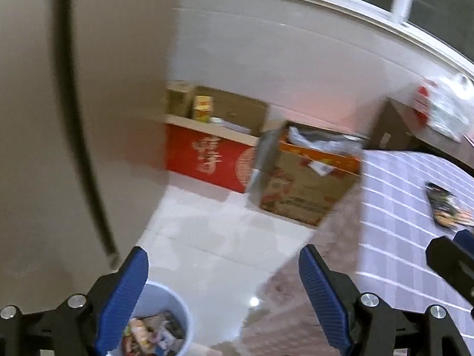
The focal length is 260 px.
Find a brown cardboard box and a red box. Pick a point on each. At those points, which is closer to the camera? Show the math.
Brown cardboard box: at (306, 182), depth ≈ 103.6 cm
Red box: at (206, 151), depth ≈ 116.7 cm
Depths: 103.6 < 116.7
Closer to the camera: brown cardboard box
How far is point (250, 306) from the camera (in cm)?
84.6
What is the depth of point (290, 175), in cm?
104.2
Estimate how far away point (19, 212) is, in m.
0.371
